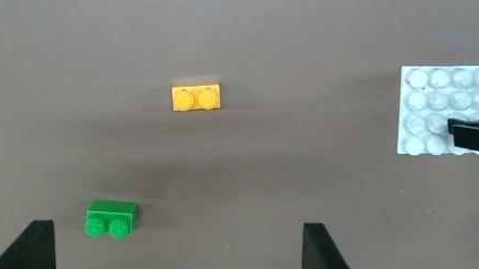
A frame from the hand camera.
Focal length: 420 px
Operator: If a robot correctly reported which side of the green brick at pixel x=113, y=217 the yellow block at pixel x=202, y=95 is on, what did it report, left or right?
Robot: Right.
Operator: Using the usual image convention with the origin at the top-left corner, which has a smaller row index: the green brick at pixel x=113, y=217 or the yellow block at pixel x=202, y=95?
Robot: The yellow block.
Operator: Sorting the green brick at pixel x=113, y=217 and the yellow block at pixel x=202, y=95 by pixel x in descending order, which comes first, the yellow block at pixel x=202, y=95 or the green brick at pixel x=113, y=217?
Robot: The yellow block.
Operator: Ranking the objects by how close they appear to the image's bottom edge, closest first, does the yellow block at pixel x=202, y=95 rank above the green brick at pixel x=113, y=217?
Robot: No.
